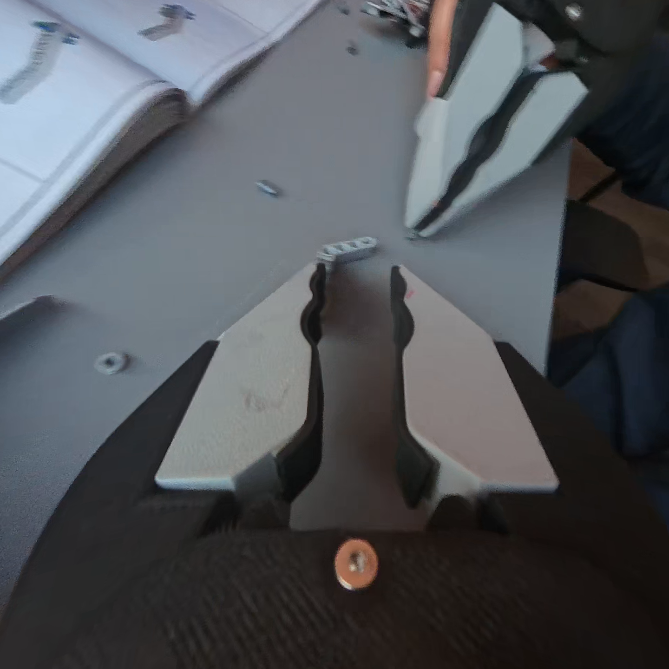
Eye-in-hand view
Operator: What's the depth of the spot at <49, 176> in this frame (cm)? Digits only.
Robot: 14.8
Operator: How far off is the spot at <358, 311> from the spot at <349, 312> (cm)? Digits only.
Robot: 0.5
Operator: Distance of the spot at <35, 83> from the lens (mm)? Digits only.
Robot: 151
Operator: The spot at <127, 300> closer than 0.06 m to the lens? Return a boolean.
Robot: false
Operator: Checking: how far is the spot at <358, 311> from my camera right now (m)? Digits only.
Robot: 0.185
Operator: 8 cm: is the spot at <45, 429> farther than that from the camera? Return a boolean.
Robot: true
